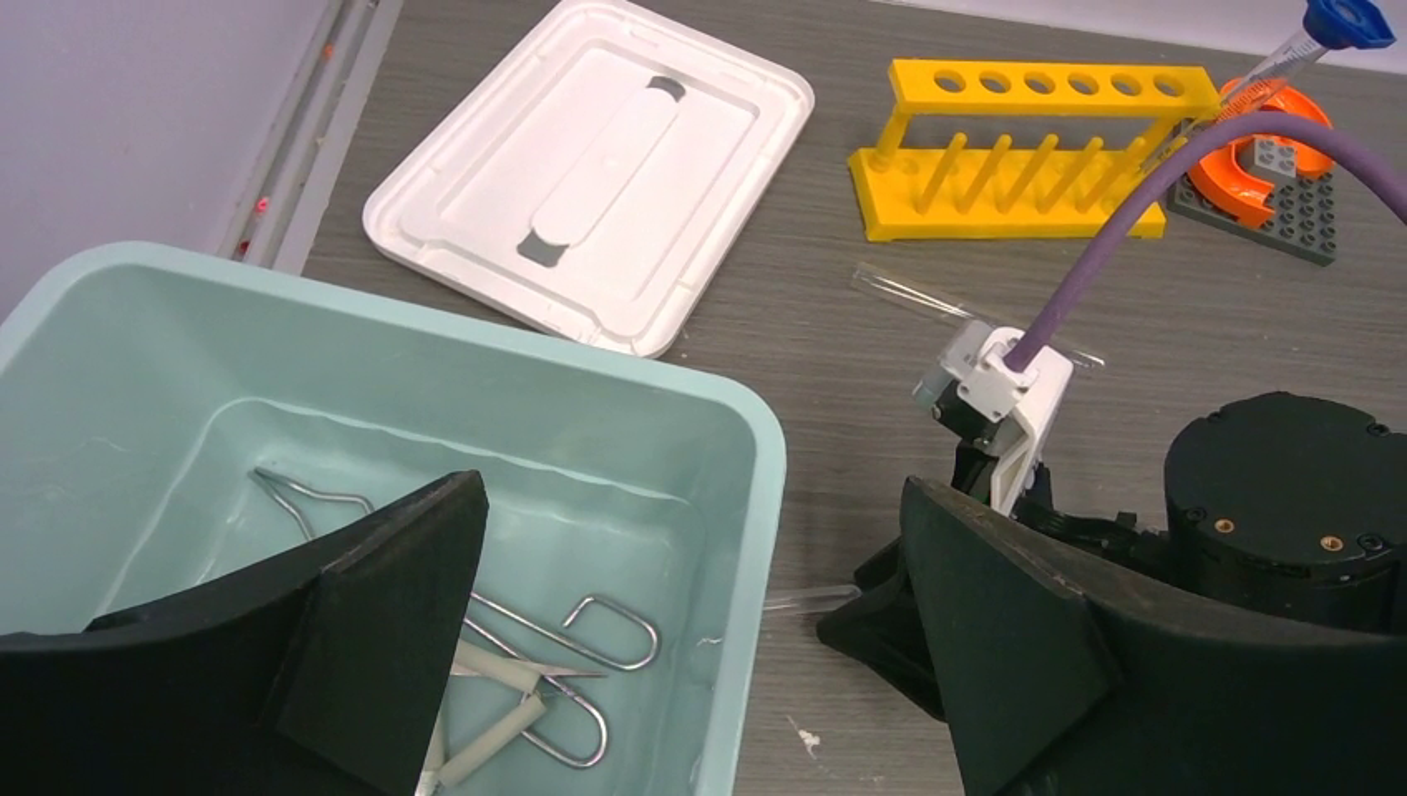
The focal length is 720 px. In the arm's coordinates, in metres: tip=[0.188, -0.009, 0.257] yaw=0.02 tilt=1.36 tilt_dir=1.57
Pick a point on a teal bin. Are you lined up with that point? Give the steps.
Teal bin: at (198, 368)
Where the gripper would land if lowered vertically: (642, 660)
Gap right in the image: about -0.213 m
Gap up in the image: about 0.114 m
Image right, in the arm's axes = (cos(yaw), sin(yaw)) = (cos(0.02), sin(0.02)) = (1.000, 0.020)
Image up, in the arm's axes = (-sin(yaw), cos(yaw)) = (-0.020, 1.000)
Move = gap right * image right + gap up * image up = -0.213 * (1.000, 0.020) + 0.114 * (-0.020, 1.000) = (-0.215, 0.110) m
Target = tip + move = (0.188, -0.009) + (-0.215, 0.110) = (-0.027, 0.101) m
Length of the move = sqrt((-0.215)^2 + 0.110^2) = 0.242 m
Lined up (within 0.02 m)? 0.242 >= 0.02, so no
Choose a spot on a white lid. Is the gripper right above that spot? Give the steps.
White lid: at (569, 199)
Where the gripper would land if lowered vertically: (642, 660)
Gap right in the image: about -0.061 m
Gap up in the image: about 0.298 m
Image right, in the arm's axes = (cos(yaw), sin(yaw)) = (cos(0.02), sin(0.02)) = (1.000, 0.020)
Image up, in the arm's axes = (-sin(yaw), cos(yaw)) = (-0.020, 1.000)
Move = gap right * image right + gap up * image up = -0.061 * (1.000, 0.020) + 0.298 * (-0.020, 1.000) = (-0.067, 0.297) m
Target = tip + move = (0.188, -0.009) + (-0.067, 0.297) = (0.121, 0.288) m
Length of the move = sqrt((-0.067)^2 + 0.297^2) = 0.304 m
Lined up (within 0.02 m)? 0.304 >= 0.02, so no
